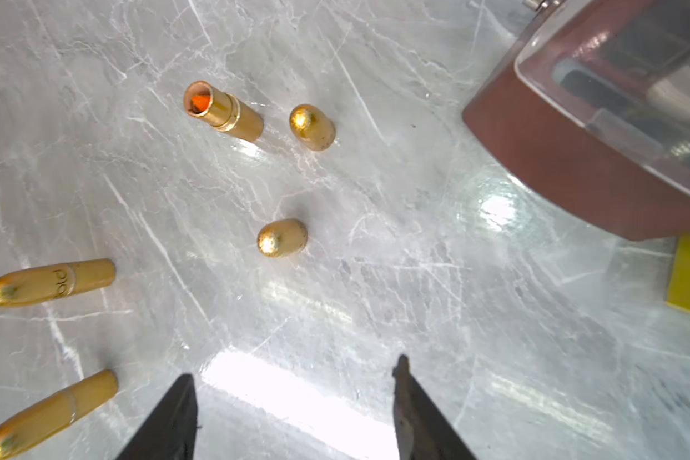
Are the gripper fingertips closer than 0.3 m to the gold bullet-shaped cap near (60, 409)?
Yep.
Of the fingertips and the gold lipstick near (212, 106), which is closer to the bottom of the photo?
The fingertips.
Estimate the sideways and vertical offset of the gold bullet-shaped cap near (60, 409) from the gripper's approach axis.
Left 0.133 m; down 0.113 m.
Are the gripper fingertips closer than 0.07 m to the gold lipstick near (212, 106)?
Nope.
